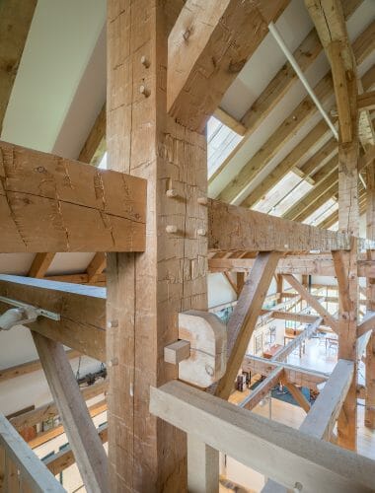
What's the 3D distance the hewn pine beam at (247, 316) to the large timber post at (349, 260)?
=> My estimate is 2.9 m.
will need to grip the hewn pine beam at (247, 316), how wide is it
=> Around 0.2 m, I'd say.
will need to grip the large timber post at (349, 260), how wide is it
=> Probably around 0.3 m.
What's the distance to the hewn pine beam at (247, 316) from the camera position?
=> That's 2.4 m.
